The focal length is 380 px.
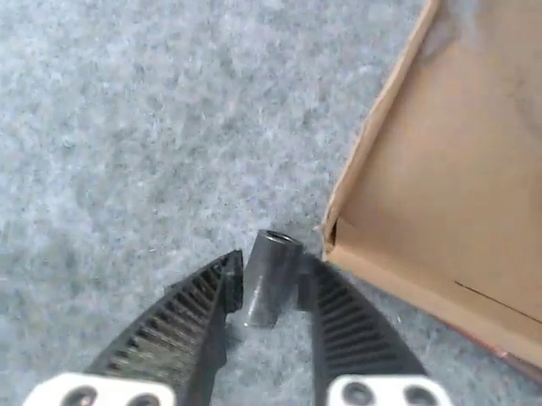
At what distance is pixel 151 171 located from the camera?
6.61 inches

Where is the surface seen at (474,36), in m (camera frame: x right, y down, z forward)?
(0.081, -0.063, 0.149)

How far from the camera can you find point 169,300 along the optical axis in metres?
0.102

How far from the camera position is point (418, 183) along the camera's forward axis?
151 millimetres

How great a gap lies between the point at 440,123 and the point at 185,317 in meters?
0.118

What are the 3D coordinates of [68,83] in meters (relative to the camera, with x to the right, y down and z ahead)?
(-0.090, -0.053, 0.174)

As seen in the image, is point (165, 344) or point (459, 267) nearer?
point (165, 344)

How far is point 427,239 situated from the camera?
15.0 centimetres

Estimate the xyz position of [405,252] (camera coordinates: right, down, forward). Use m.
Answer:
(0.055, 0.021, 0.151)

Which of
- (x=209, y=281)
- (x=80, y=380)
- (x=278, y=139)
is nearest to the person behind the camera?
(x=80, y=380)

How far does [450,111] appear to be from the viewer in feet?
0.489

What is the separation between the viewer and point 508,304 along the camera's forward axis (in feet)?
0.481

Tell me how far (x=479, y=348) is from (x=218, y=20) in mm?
170

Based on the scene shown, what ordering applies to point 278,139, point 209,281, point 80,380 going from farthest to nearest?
point 278,139 → point 209,281 → point 80,380

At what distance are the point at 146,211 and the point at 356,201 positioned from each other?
9.0 cm

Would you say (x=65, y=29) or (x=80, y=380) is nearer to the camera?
(x=80, y=380)

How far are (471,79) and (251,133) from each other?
87 mm

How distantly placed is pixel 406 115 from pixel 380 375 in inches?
4.13

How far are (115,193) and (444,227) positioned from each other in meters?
0.138

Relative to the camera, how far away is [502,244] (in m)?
0.146

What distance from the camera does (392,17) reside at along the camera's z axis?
149 mm

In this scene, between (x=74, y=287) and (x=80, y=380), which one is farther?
(x=74, y=287)

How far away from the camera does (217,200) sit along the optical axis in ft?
0.532
